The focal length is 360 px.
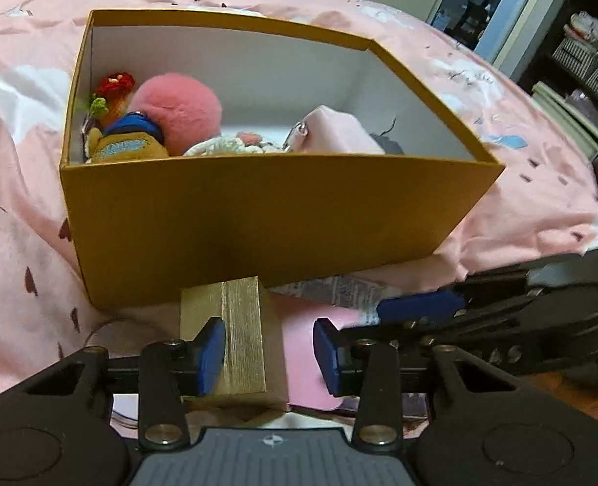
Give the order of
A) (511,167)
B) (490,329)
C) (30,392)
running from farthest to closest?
(511,167) → (490,329) → (30,392)

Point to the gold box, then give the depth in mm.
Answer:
[243, 330], 140 mm

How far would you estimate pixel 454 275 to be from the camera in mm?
319

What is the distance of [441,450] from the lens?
0.177ft

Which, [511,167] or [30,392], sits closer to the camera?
[30,392]

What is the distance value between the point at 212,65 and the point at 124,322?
0.248 m

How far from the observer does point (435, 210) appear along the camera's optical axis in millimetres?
262

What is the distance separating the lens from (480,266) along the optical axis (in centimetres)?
31.1

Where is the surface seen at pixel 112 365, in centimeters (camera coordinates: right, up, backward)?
(-5.0, -3.4, -8.7)

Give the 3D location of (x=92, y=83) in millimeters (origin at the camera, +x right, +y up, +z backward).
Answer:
(-184, 145, -269)

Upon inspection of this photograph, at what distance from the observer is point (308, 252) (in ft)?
0.782

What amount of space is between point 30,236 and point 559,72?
2.502 meters

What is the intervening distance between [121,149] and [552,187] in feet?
1.294

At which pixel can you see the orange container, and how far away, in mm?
[270, 227], 199 mm

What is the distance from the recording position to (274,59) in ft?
1.102

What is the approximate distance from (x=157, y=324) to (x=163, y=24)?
24.7cm

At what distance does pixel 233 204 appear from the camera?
173 millimetres

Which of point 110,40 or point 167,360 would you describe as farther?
point 110,40

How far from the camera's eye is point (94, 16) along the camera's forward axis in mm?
224
